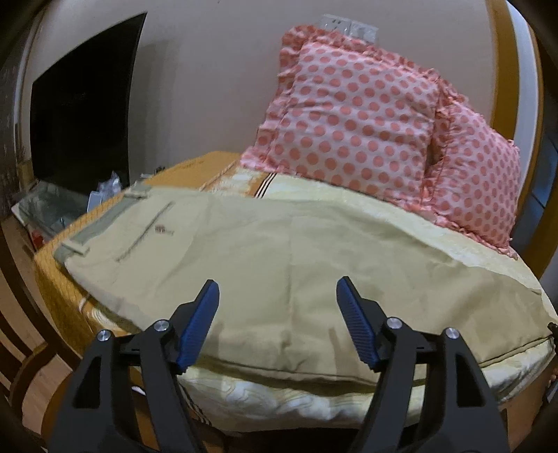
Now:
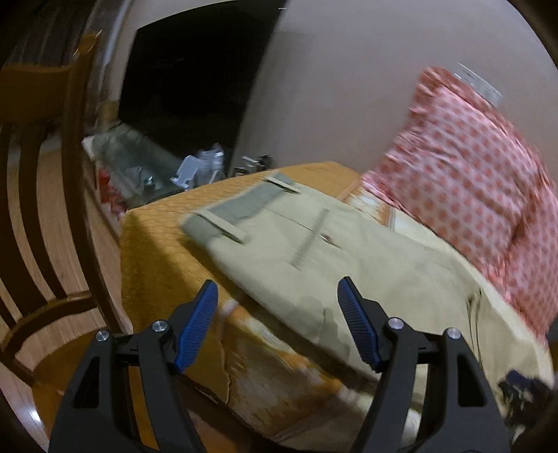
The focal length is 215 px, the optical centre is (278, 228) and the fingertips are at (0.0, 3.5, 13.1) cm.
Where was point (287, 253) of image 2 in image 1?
[116, 252]
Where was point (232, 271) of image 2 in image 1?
[75, 277]
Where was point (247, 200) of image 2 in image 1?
[102, 219]
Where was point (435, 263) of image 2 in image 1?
[305, 215]
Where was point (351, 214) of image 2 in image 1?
[201, 197]
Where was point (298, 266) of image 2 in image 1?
[121, 260]
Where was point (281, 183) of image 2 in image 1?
[135, 193]
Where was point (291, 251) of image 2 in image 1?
[120, 249]
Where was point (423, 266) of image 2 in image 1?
[281, 222]
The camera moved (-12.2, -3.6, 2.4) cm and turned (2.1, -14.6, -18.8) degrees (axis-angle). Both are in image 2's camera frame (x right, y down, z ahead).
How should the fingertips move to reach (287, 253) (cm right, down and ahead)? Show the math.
Same point in image 1: (116, 252)
Lens distortion: too large to triangulate
Estimated depth ≈ 17.8 cm
Right of the camera = (x - centre x) × depth / focal length = (287 - 278) × 17.8 / 215 = 0.7 cm
Down from the camera = (y - centre y) × depth / focal length = (253 - 228) × 17.8 / 215 = 2.1 cm
Offset = (right, down, depth) - fingertips = (0.7, 2.1, 17.8) - (0.0, 3.5, 13.1) = (0.7, -1.4, 4.7) cm
Would the fingertips close on that exact spot? no
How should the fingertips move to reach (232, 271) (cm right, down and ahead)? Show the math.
Same point in image 1: (75, 277)
Lens distortion: too large to triangulate
Estimated depth ≈ 14.4 cm
Right of the camera ≈ -3.2 cm
Down from the camera ≈ 3.0 cm
Offset = (right, down, depth) - fingertips = (-3.2, 3.0, 14.4) - (0.0, 3.5, 13.1) = (-3.2, -0.5, 1.3) cm
Would the fingertips close on that exact spot? maybe
